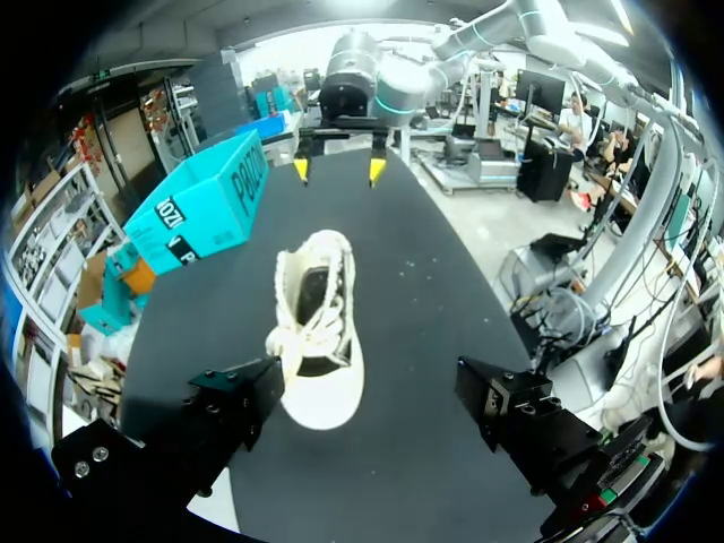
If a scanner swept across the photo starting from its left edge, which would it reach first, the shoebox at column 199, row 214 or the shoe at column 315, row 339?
the shoebox
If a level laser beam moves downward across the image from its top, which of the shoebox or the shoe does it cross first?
the shoebox
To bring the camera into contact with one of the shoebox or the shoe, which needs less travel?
the shoe
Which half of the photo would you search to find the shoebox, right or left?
left
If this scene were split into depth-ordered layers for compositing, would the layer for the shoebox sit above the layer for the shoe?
no
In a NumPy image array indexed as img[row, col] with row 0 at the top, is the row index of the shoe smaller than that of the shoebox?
no
